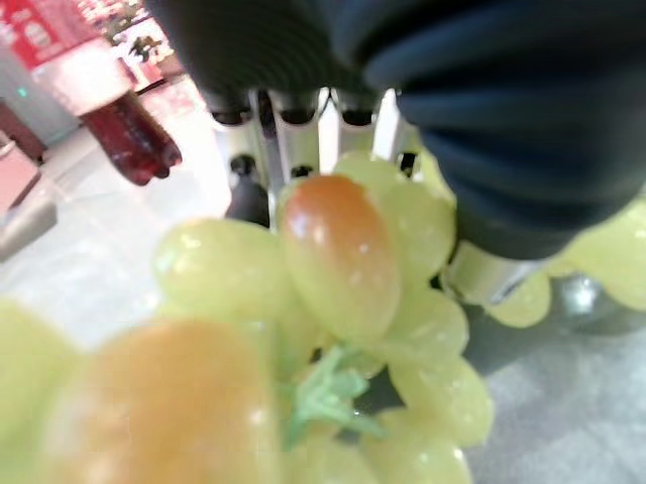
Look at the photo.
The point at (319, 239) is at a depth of 67 mm.
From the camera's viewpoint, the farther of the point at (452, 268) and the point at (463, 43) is the point at (452, 268).
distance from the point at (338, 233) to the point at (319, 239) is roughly 4 mm
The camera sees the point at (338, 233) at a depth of 67 mm.
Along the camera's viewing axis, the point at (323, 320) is 75 mm out.
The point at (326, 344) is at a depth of 87 mm.
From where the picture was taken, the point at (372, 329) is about 72 mm away.
